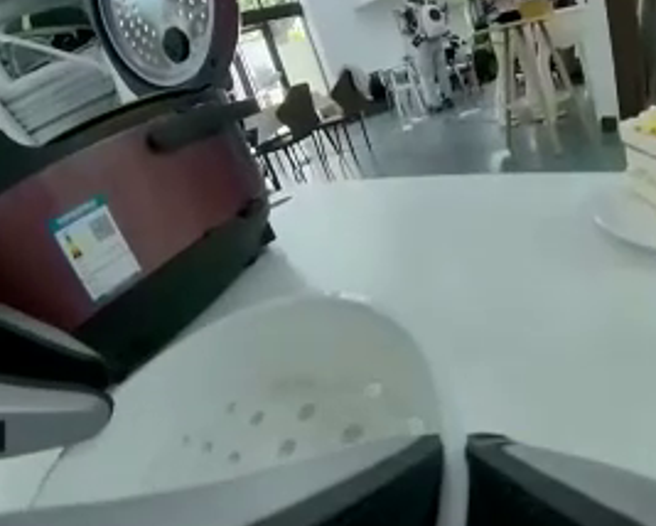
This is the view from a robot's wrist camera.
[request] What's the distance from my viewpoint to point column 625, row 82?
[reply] About 1.40 meters from the camera.
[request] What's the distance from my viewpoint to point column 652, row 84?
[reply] About 1.44 meters from the camera.
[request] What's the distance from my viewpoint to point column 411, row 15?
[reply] About 3.92 meters from the camera.
